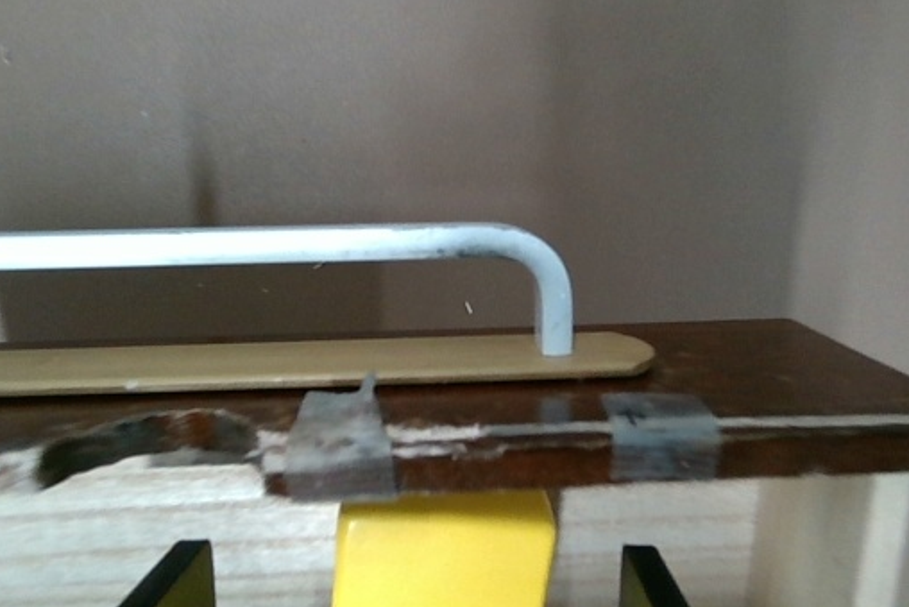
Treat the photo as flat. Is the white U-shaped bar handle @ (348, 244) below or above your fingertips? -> above
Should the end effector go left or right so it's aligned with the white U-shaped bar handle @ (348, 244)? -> left
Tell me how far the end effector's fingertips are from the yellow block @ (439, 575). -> 0.7 centimetres
